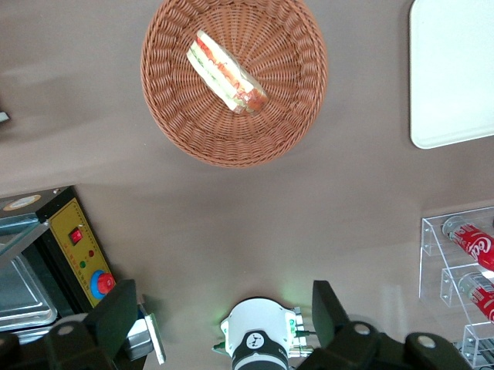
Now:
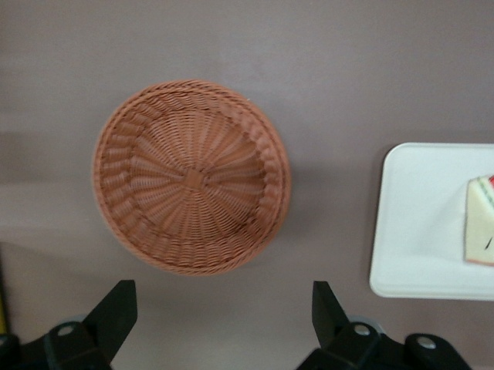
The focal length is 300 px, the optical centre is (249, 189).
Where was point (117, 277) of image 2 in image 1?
[184, 191]
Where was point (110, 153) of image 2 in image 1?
[154, 69]
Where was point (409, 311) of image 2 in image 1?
[451, 159]
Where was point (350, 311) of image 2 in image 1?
[396, 172]
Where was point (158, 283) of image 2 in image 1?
[221, 187]
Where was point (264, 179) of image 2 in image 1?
[299, 61]
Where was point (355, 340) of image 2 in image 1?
on the gripper
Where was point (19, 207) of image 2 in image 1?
[84, 148]
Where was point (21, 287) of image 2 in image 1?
[106, 219]
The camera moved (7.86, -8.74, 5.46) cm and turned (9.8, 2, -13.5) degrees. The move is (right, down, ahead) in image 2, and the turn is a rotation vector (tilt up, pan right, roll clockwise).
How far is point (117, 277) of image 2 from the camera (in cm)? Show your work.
In image 1: (184, 191)
Lens distortion: small
Corrected for the turn = (184, 191) rotated by (-9.8, -2, 13.5) degrees = (167, 226)
Disparity in y = 226 - 277 = -51 px
Pixels from centre = 226 - 189 = 37 px
Depth = (focal length * move down - pixels from centre * move ahead) / disparity = (300 * (-8.74) - 37 * 5.46) / (-51) = (-2622 - 202.02) / (-51) = -2824.02 / (-51) = 55.4 cm
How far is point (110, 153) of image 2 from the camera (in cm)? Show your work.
In image 1: (154, 69)
Lens distortion: small
Corrected for the turn = (154, 69) rotated by (-9.8, -2, 13.5) degrees = (172, 105)
Disparity in x = 172 - 110 = 62 px
Pixels from centre = 172 - 249 = -77 px
Depth = (focal length * move right - pixels from centre * move ahead) / disparity = (300 * 7.86 - (-77) * 5.46) / 62 = (2358 - (-420.42)) / 62 = 2778.42 / 62 = 44.8 cm
